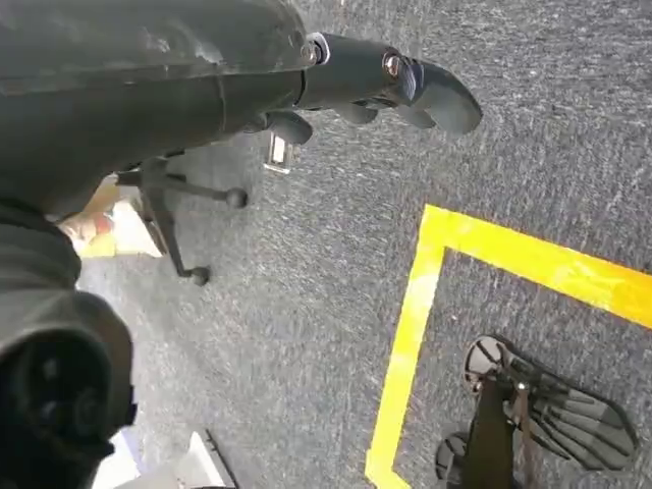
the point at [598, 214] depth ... 470 millimeters.
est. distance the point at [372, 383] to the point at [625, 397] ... 426 millimeters.
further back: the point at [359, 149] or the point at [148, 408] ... The point at [148, 408].
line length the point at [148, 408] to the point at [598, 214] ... 1794 millimeters.
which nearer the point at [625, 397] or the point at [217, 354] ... The point at [625, 397].
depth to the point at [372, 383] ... 791 millimeters.
